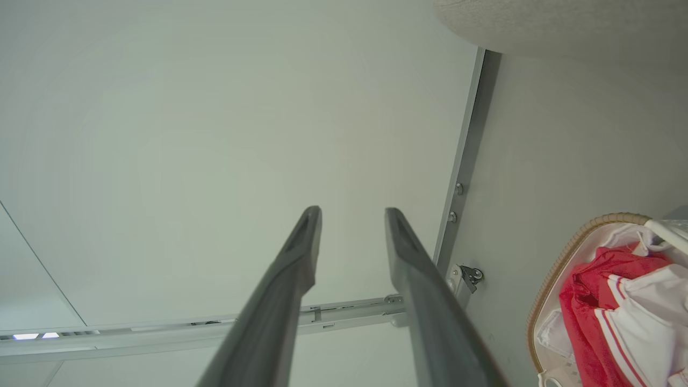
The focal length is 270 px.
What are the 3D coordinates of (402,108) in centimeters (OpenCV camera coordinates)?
(14.5, -20.4, 64.0)

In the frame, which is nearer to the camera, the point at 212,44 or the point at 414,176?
the point at 212,44

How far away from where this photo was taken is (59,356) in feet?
2.289

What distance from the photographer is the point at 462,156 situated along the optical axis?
2.490ft

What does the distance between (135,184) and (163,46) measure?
12.99 inches

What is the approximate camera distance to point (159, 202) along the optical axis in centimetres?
66.0

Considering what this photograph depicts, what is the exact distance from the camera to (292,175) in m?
0.686

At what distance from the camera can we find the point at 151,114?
56.9cm

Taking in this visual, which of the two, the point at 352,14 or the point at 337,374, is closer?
the point at 352,14

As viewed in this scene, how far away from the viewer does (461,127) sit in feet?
2.236

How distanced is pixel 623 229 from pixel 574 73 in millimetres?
310

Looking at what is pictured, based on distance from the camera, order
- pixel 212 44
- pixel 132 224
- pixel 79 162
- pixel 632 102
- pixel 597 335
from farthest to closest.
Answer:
pixel 132 224 > pixel 79 162 > pixel 212 44 > pixel 632 102 > pixel 597 335

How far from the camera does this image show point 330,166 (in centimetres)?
68.8

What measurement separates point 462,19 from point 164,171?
0.676 meters

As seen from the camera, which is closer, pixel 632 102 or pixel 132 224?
pixel 632 102

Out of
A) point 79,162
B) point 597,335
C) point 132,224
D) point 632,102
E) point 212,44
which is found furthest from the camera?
point 132,224

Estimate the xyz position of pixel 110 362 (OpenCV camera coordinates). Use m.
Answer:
(-0.653, 0.477, 0.701)

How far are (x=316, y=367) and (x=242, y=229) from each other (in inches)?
16.71

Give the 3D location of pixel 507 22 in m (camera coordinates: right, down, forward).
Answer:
(0.141, -0.147, 0.220)

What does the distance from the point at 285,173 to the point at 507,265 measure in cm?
60.8

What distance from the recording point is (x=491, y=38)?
268 millimetres

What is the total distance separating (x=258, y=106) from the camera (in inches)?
23.53

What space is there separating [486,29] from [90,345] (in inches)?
46.46
